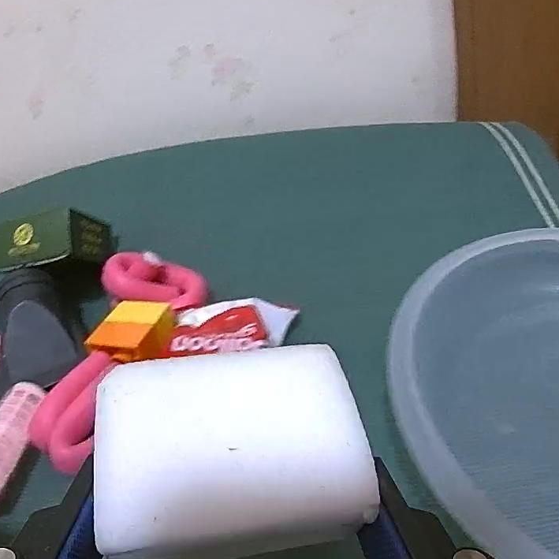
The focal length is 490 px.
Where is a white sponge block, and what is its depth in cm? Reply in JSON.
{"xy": [219, 456], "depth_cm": 9.7}
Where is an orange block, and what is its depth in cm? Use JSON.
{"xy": [136, 331], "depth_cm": 23.7}
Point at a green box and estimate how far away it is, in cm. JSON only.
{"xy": [61, 235], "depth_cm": 26.6}
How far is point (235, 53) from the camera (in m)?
0.55
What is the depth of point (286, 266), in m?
0.29
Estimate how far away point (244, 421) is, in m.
0.10
